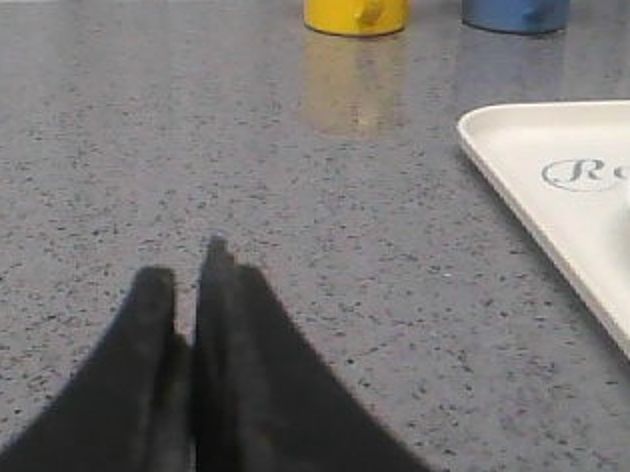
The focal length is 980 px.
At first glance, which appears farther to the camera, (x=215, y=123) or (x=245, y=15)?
(x=245, y=15)

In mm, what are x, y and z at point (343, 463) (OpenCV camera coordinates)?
(2, 17, 78)

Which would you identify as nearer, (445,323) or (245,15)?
(445,323)

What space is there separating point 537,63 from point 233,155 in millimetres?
229

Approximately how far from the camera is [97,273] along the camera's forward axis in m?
0.332

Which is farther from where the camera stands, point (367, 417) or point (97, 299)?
point (97, 299)

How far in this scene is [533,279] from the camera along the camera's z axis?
1.125 ft

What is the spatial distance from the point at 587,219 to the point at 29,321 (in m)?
0.208

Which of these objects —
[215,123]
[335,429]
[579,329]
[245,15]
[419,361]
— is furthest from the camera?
[245,15]

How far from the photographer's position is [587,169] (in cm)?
42.7

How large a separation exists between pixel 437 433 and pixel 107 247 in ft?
0.466

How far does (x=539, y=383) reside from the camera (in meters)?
0.289

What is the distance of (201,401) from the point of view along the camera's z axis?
4.33 inches

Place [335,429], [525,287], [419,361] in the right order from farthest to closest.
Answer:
[525,287], [419,361], [335,429]

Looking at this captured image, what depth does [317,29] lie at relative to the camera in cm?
63.4

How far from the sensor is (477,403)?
0.280 meters

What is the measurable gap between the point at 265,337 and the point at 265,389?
1.2 centimetres

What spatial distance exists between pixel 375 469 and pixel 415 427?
0.194 metres

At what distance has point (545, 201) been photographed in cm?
39.6

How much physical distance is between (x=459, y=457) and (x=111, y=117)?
0.277 metres

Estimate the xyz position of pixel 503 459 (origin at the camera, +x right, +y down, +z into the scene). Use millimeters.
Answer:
(45, 54, 259)

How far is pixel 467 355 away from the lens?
299 mm

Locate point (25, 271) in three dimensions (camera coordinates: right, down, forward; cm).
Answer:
(-9.9, 1.2, 33.2)
